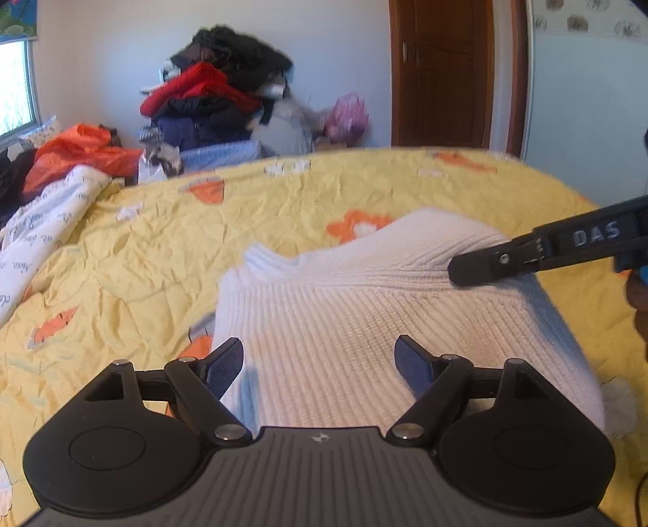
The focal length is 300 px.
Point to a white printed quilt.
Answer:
(45,227)

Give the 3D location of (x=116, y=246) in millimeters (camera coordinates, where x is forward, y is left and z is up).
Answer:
(379, 301, 35)

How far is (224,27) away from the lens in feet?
4.571

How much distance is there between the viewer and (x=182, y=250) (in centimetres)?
38.0

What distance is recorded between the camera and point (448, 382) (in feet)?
0.259

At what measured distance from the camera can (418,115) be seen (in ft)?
6.731

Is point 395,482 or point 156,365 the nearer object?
point 395,482

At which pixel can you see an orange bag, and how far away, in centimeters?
(77,154), 64.1 centimeters

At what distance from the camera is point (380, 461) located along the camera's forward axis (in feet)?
0.170

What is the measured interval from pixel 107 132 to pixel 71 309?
2.299 feet

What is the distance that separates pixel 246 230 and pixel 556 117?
1.314 metres

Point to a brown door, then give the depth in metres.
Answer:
(442, 73), 1.851 metres

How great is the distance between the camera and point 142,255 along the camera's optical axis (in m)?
0.374

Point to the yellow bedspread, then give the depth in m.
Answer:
[162, 251], 0.379 m

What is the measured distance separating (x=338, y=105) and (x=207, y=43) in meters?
0.945

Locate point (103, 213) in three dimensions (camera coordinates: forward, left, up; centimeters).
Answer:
(48.7, 43.1, 11.4)

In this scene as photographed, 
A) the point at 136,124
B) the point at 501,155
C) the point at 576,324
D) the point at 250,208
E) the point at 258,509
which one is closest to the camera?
the point at 258,509

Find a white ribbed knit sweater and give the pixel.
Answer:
(385, 316)

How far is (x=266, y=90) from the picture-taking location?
1582mm

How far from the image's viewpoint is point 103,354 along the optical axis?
23.6 cm

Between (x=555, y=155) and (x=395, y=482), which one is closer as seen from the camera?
(x=395, y=482)

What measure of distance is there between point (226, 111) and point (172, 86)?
0.373 metres
